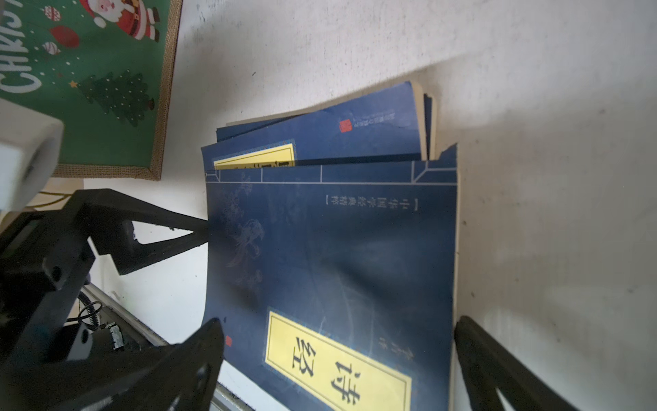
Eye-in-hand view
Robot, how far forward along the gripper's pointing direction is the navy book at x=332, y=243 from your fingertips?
0.035 m in the pointing direction.
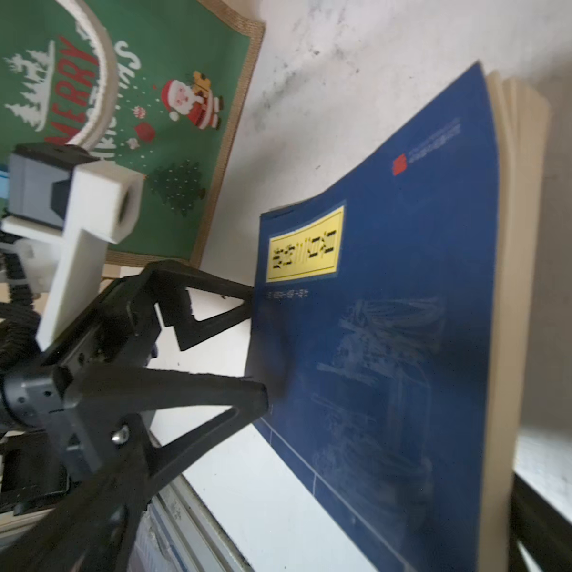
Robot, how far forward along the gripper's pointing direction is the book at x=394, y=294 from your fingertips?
0.037 m in the pointing direction.
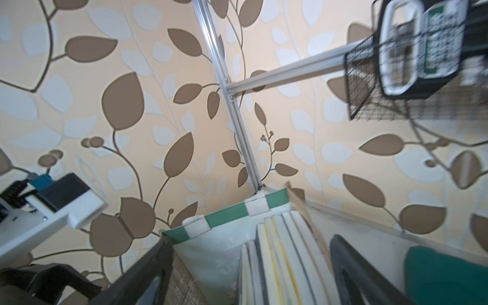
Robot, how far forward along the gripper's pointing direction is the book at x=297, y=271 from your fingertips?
0.071 m in the pointing direction.
